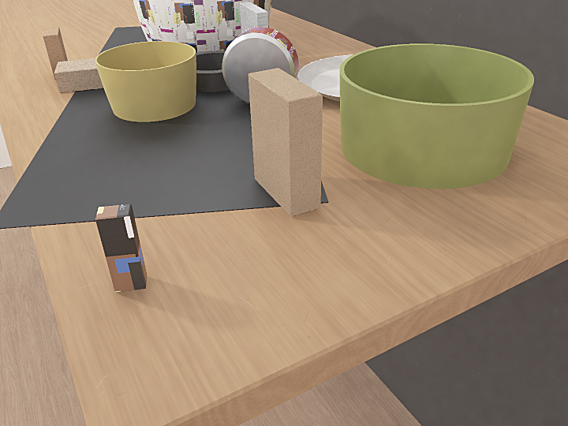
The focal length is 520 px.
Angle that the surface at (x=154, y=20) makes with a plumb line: 9 degrees
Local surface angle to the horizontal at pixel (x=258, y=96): 90 degrees
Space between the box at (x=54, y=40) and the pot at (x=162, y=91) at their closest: 5 inches
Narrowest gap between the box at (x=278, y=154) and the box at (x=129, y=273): 5 inches
